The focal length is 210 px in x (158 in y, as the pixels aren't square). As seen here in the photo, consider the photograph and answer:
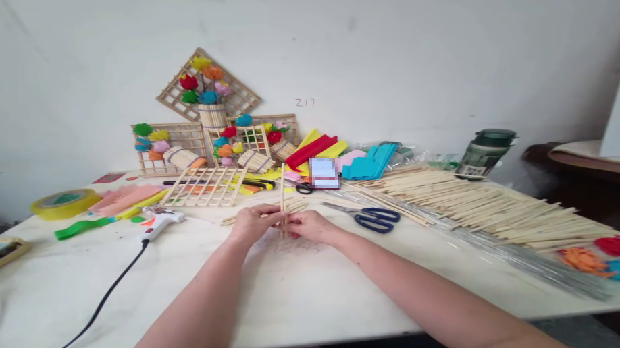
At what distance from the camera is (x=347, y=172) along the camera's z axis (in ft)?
2.154

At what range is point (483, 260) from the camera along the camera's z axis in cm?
35.4

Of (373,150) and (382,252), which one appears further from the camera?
(373,150)

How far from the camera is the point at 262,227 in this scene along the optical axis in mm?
316

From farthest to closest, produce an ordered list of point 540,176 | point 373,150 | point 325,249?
1. point 540,176
2. point 373,150
3. point 325,249

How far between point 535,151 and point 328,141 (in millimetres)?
921

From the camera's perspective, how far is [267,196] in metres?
0.535

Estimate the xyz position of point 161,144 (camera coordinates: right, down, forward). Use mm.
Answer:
(-442, -117, 599)

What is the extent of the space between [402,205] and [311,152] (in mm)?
323

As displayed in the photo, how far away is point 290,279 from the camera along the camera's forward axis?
0.297m

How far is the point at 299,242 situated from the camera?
0.374m

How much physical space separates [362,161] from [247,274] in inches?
21.67

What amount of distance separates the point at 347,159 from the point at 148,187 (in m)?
0.607

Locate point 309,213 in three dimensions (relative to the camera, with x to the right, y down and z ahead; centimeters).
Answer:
(-0.1, 9.2, 36.1)

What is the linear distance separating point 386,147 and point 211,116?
57.5 cm

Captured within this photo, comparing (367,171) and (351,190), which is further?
(367,171)

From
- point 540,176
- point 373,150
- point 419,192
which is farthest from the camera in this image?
point 540,176

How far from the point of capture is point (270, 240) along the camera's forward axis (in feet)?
1.232

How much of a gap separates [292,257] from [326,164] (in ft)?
1.293

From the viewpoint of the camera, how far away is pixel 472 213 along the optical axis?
461 millimetres

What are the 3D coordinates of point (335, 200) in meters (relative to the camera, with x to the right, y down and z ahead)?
(0.061, 0.089, 0.521)

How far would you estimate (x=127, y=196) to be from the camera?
49.5 centimetres

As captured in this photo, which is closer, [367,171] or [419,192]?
[419,192]
